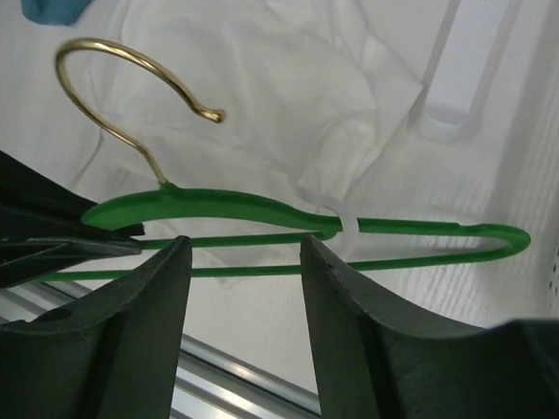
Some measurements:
### What's the straight-line gap from fingertip to the white cloth near (272, 45)?
8.2 inches.

